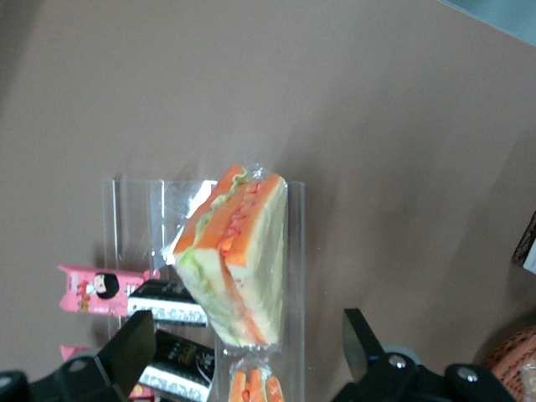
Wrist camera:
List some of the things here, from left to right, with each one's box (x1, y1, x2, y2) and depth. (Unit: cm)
pink candy package: [58, 265, 159, 317], 37.0 cm
clear plastic container: [103, 179, 305, 402], 42.9 cm
black snack package: [127, 280, 208, 326], 29.0 cm
black snack package: [139, 330, 215, 402], 30.2 cm
wrapped sandwich: [173, 166, 286, 347], 16.8 cm
brown wicker basket: [483, 326, 536, 402], 37.7 cm

